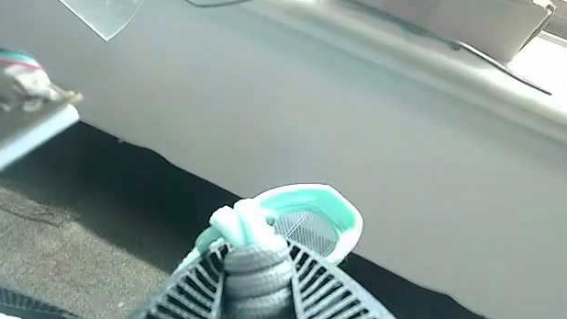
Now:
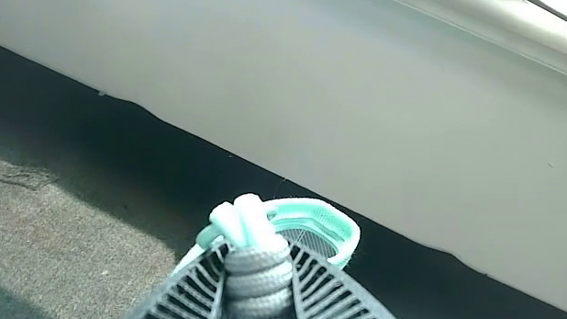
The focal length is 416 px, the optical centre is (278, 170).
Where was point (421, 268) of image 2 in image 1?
[417, 309]
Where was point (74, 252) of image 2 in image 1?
[93, 285]
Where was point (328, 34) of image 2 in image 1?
[331, 93]
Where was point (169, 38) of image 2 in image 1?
[188, 93]
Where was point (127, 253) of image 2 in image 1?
[142, 287]
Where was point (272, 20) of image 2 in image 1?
[281, 80]
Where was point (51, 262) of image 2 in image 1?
[71, 294]
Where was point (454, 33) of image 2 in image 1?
[439, 95]
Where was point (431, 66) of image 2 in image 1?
[420, 122]
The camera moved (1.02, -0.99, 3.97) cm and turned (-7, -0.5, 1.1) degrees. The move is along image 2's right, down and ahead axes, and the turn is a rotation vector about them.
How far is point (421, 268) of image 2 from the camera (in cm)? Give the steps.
In image 1: (417, 309)
Lens distortion: small
Corrected for the turn = (417, 309) rotated by (7, 0.5, -1.1) degrees = (419, 252)
Disparity in y = 252 - 268 = -16 px
Pixels from centre = 252 - 170 = 82 px
Depth = (focal length * move down - pixels from centre * move ahead) / disparity = (416 * (-0.99) - 82 * 3.97) / (-16) = (-411.84 - 325.54) / (-16) = -737.38 / (-16) = 46.1 cm
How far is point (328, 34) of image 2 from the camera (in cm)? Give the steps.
In image 1: (331, 93)
Lens distortion: small
Corrected for the turn = (331, 93) rotated by (7, 0.5, -1.1) degrees = (334, 38)
Disparity in x = 334 - 328 = 6 px, too small to triangulate
Estimated depth ~ 35.7 cm
